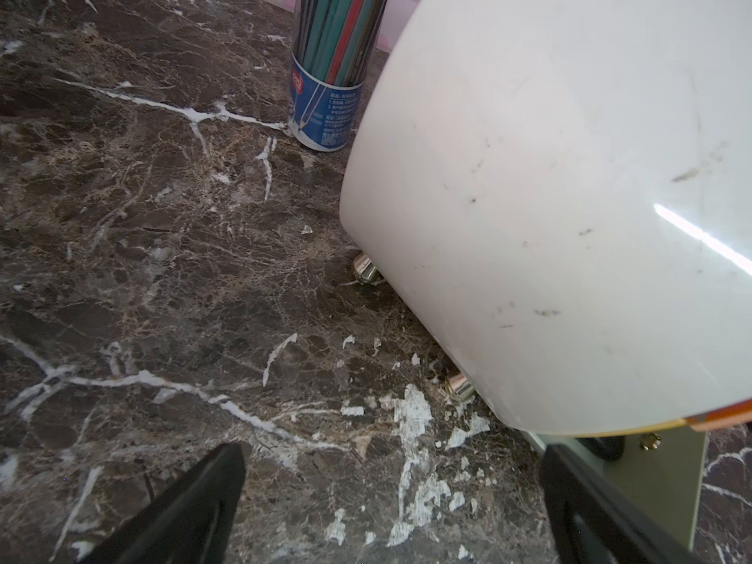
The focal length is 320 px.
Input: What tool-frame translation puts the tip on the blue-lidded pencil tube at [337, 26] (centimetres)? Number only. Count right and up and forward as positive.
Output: [-3.9, 13.9, 21.8]
